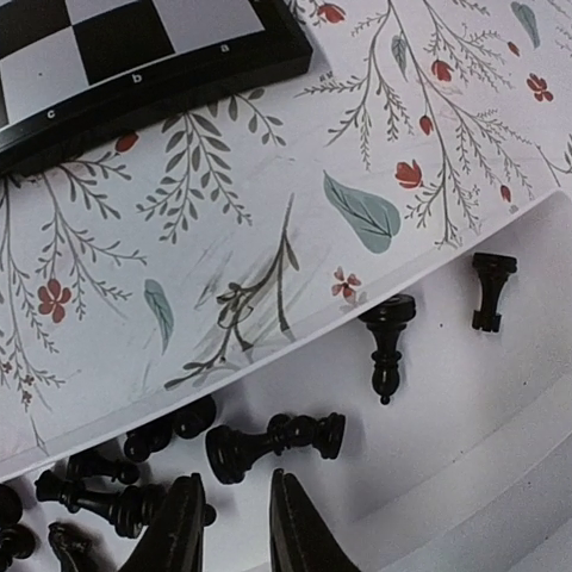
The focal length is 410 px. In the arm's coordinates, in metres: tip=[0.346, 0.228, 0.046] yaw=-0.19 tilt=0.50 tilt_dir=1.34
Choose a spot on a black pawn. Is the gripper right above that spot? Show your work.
Black pawn: at (234, 452)
Going straight down, the gripper lands at: (232, 461)
Offset right in the picture ≈ 0.000 m
Offset up in the picture ≈ 0.003 m
Picture right, in the arm's axes = (cos(yaw), sin(yaw)) = (cos(-0.19), sin(-0.19)) = (0.982, -0.189)
Picture up, in the arm's axes = (-sin(yaw), cos(yaw)) = (0.189, 0.982)
Move = offset right * picture right + offset up * picture up = 0.000 * (0.982, -0.189) + 0.003 * (0.189, 0.982) = (0.001, 0.003) m
Goal = tip + move = (0.346, 0.228) + (0.001, 0.003) = (0.347, 0.231) m
Distance to move = sqrt(0.001^2 + 0.003^2) = 0.003 m
Lined up (within 0.02 m)? 0.003 < 0.02, so yes
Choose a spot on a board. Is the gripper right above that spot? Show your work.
Board: at (1, 80)
Going straight down, the gripper lands at: (232, 461)
Offset right in the picture ≈ -0.082 m
Offset up in the picture ≈ 0.132 m
Picture right, in the arm's axes = (cos(yaw), sin(yaw)) = (cos(-0.19), sin(-0.19)) = (0.982, -0.189)
Picture up, in the arm's axes = (-sin(yaw), cos(yaw)) = (0.189, 0.982)
Move = offset right * picture right + offset up * picture up = -0.082 * (0.982, -0.189) + 0.132 * (0.189, 0.982) = (-0.056, 0.145) m
Goal = tip + move = (0.346, 0.228) + (-0.056, 0.145) = (0.290, 0.373) m
Distance to move = sqrt((-0.056)^2 + 0.145^2) = 0.155 m
Lined up (within 0.02 m)? 0.155 >= 0.02, so no
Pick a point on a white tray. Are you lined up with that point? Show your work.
White tray: at (480, 473)
Going straight down, the gripper lands at: (232, 461)
Offset right in the picture ≈ 0.090 m
Offset up in the picture ≈ -0.017 m
Picture right, in the arm's axes = (cos(yaw), sin(yaw)) = (cos(-0.19), sin(-0.19)) = (0.982, -0.189)
Picture up, in the arm's axes = (-sin(yaw), cos(yaw)) = (0.189, 0.982)
Move = offset right * picture right + offset up * picture up = 0.090 * (0.982, -0.189) + (-0.017) * (0.189, 0.982) = (0.085, -0.034) m
Goal = tip + move = (0.346, 0.228) + (0.085, -0.034) = (0.431, 0.194) m
Distance to move = sqrt(0.085^2 + (-0.034)^2) = 0.092 m
Lined up (within 0.02 m)? 0.092 >= 0.02, so no
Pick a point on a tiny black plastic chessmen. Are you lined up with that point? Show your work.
Tiny black plastic chessmen: at (493, 268)
Going straight down, the gripper lands at: (232, 461)
Offset right in the picture ≈ 0.094 m
Offset up in the picture ≈ 0.057 m
Picture right, in the arm's axes = (cos(yaw), sin(yaw)) = (cos(-0.19), sin(-0.19)) = (0.982, -0.189)
Picture up, in the arm's axes = (-sin(yaw), cos(yaw)) = (0.189, 0.982)
Move = offset right * picture right + offset up * picture up = 0.094 * (0.982, -0.189) + 0.057 * (0.189, 0.982) = (0.103, 0.038) m
Goal = tip + move = (0.346, 0.228) + (0.103, 0.038) = (0.449, 0.266) m
Distance to move = sqrt(0.103^2 + 0.038^2) = 0.110 m
Lined up (within 0.02 m)? 0.110 >= 0.02, so no
